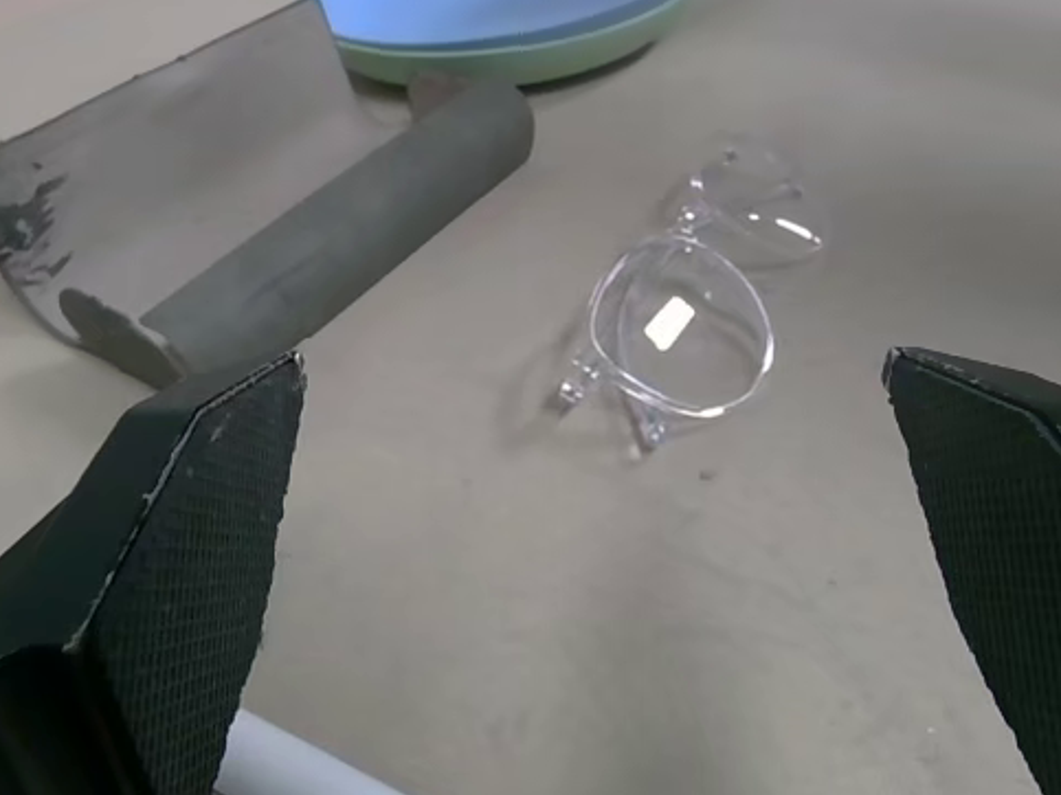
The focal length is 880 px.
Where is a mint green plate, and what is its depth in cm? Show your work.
Position in the image: (556, 60)
Opposite edges: (364, 74), (670, 26)
Size in the image = √((670 − 364)² + (74 − 26)²) = 310 px
Actual size ≈ 13.1 cm
Distance = focal length × actual size ÷ size in the image = 880 × 13.1 ÷ 310 = 37.2 cm
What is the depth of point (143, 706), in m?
0.063
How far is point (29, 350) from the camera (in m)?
0.252
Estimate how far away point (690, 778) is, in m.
0.139
